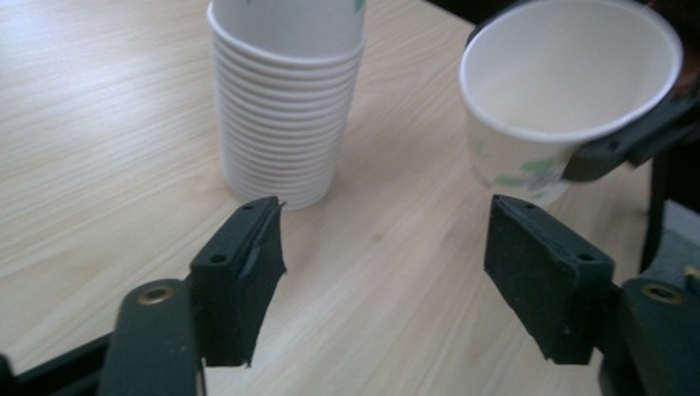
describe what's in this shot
A wrist-view of open black gripper jaws over a light wood surface, with a stack of white paper cups on the left and another paper cup held by a second black gripper on the right.
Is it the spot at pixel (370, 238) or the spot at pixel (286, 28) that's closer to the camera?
spot at pixel (286, 28)
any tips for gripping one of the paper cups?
Use a light grip near the rim so the thin paper wall doesn't get crushed.
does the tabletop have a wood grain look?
Yes, light wood grain.
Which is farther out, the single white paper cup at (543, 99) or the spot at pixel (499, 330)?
spot at pixel (499, 330)
